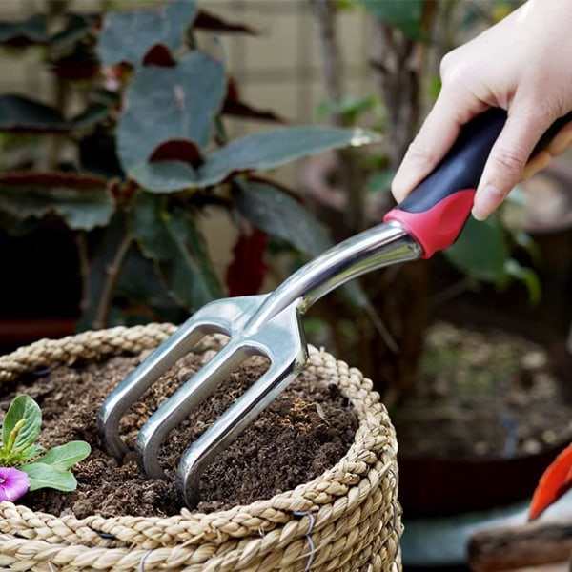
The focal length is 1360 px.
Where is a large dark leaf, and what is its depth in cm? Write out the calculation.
Position in the image: (248, 156)
Edge pixels: (137, 181), (374, 133)
Apparent size = sqrt((374 - 137)^2 + (181 - 133)^2) = 242 px
Actual size: about 15.9 cm
Depth = focal length * actual size / apparent size = 1360 * 15.9 / 242 = 89.4 cm
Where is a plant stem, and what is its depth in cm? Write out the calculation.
Position in the image: (111, 282)
Edge pixels: (95, 329), (128, 232)
Apparent size = sqrt((128 - 95)^2 + (329 - 232)^2) = 102 px
Actual size: about 7.0 cm
Depth = focal length * actual size / apparent size = 1360 * 7.0 / 102 = 93.3 cm
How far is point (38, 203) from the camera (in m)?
0.93
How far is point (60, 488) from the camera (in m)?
0.62
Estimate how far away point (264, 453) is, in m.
0.66
